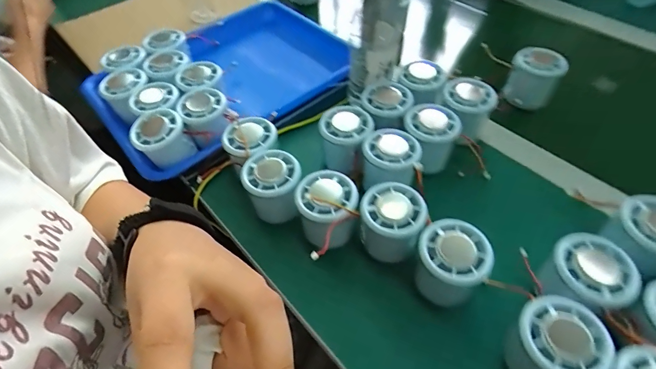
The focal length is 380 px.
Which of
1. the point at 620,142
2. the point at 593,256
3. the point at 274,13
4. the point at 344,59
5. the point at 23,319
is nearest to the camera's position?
the point at 23,319

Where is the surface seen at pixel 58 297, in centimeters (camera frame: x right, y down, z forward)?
(-15.3, 6.4, 21.3)

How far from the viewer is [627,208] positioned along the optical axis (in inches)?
12.53

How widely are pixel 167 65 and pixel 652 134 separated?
83.2 cm

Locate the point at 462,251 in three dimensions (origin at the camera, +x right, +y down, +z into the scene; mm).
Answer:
(109, 54, 305)

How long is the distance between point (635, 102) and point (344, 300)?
0.63m

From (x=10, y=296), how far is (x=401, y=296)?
0.919 ft

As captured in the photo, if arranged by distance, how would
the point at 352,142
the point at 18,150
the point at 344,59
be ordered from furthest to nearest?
1. the point at 344,59
2. the point at 352,142
3. the point at 18,150

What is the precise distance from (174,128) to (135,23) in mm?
707

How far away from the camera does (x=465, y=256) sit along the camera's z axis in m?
0.30

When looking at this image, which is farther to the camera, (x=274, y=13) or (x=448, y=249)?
(x=274, y=13)

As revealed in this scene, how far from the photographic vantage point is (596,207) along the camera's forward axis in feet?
1.24

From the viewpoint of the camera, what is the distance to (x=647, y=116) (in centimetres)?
66.0

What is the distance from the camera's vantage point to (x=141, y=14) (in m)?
0.94

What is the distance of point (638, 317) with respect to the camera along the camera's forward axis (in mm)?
282

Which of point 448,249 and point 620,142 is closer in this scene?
point 448,249

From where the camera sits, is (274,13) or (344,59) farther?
(274,13)

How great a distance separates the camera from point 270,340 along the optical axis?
0.493 feet

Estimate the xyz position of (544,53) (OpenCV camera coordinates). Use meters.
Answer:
(0.269, -0.163, 0.467)

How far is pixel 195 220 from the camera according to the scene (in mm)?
261

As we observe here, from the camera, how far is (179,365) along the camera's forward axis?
0.457ft

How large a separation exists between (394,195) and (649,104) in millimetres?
588

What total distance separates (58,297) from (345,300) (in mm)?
236
